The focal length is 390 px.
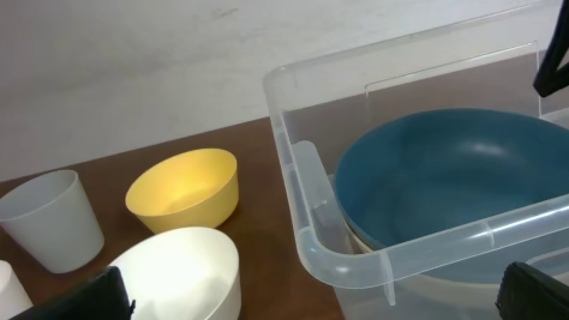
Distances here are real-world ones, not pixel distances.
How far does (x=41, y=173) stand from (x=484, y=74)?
0.691m

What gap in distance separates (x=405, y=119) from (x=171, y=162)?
0.265m

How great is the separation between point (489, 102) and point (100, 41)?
1.742ft

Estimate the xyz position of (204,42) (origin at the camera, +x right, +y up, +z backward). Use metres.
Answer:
(-0.116, 0.174, -0.582)

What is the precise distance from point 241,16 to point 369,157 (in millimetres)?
332

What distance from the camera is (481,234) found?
154 millimetres

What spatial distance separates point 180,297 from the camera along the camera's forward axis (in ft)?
1.120

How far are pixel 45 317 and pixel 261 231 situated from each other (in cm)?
32.3

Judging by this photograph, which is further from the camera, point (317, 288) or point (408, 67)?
point (408, 67)

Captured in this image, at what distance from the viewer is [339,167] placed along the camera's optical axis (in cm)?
31.6

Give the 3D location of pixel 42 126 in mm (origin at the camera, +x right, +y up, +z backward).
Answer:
(-379, 54, -644)

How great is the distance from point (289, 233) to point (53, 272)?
24.8 centimetres

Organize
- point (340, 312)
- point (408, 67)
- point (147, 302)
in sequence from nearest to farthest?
point (340, 312) → point (147, 302) → point (408, 67)

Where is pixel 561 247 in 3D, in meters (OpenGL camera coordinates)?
(0.132, -0.042, -0.174)

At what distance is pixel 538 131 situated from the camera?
0.318m

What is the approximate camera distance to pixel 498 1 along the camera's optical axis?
56.2 cm

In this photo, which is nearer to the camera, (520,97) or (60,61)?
(520,97)

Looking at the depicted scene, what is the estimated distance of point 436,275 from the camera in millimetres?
174

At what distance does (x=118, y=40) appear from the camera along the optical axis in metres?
0.580

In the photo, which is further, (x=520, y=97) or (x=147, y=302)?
(x=520, y=97)

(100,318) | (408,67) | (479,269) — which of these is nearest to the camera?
(100,318)

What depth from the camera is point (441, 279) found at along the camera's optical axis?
177 millimetres

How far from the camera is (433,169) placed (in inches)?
13.95
